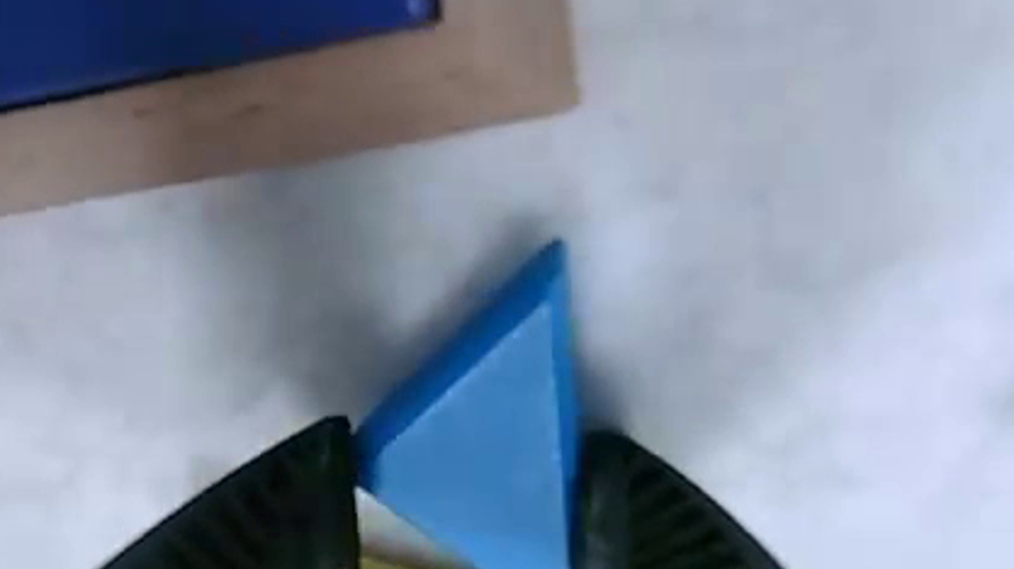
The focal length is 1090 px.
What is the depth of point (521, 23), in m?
0.09
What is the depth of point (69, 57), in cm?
9.2
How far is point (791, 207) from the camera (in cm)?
9.6
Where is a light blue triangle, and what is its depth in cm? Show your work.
Position in the image: (470, 451)
Opposite edges: (361, 442), (577, 437)
Span in the image = sqrt((577 - 361)**2 + (442 - 437)**2) = 216 px
True span ~ 2.2 cm
Depth = focal length * true span / span in the image = 1090 * 2.2 / 216 = 11.1 cm
